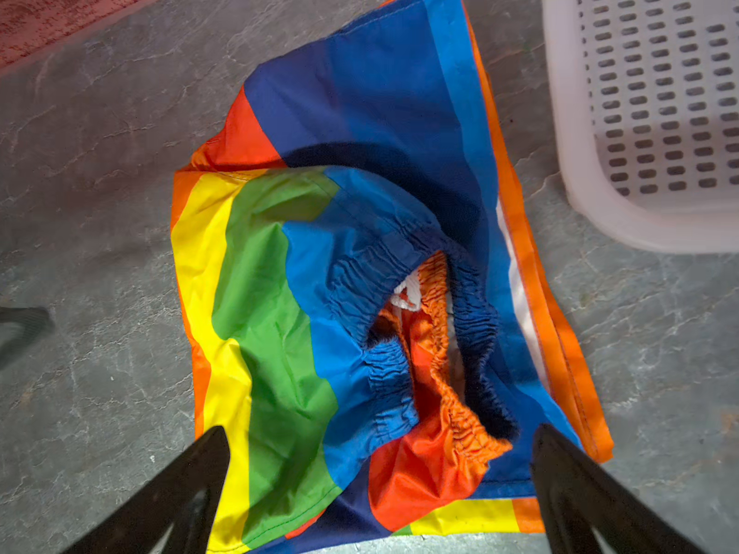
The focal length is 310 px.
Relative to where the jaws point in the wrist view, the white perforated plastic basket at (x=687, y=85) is 9.6 centimeters up.
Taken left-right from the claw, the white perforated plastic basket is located 20.4 centimeters right.
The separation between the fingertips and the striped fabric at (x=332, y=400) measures 8.1 centimeters.
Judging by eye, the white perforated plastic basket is 20.1 centimeters from the camera.
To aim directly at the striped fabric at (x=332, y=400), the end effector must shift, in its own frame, down.
